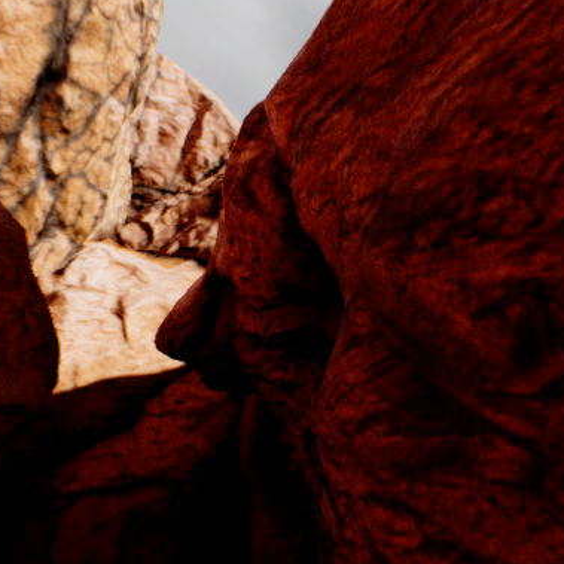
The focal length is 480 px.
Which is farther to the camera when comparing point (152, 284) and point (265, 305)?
point (152, 284)

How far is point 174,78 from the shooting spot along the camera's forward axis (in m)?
43.5

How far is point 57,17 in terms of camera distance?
1875cm

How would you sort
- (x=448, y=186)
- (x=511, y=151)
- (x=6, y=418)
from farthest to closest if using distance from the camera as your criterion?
(x=6, y=418)
(x=448, y=186)
(x=511, y=151)

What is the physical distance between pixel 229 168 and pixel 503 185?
20.0 ft

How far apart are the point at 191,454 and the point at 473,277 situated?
711 inches

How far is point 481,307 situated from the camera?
2354 mm

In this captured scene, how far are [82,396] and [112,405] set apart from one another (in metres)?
1.17

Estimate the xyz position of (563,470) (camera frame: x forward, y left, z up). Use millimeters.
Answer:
(2262, -1466, -986)

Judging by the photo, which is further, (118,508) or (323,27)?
(118,508)

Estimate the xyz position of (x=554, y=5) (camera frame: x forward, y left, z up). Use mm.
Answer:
(2480, -1523, 1552)

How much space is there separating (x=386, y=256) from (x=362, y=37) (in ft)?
8.57

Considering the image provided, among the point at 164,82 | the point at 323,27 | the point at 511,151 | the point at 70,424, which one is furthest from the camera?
the point at 164,82

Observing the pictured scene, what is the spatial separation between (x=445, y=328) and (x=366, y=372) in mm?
1168

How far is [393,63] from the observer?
4.09m

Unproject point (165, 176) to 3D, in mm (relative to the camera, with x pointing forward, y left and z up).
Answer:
(38175, 8439, 7997)

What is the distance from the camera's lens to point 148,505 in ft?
57.9

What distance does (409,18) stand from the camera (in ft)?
13.1

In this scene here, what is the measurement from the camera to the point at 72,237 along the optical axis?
22772 millimetres

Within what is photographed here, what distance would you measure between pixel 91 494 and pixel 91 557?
2.14m

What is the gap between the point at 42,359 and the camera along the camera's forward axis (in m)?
6.23

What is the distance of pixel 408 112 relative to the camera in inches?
126
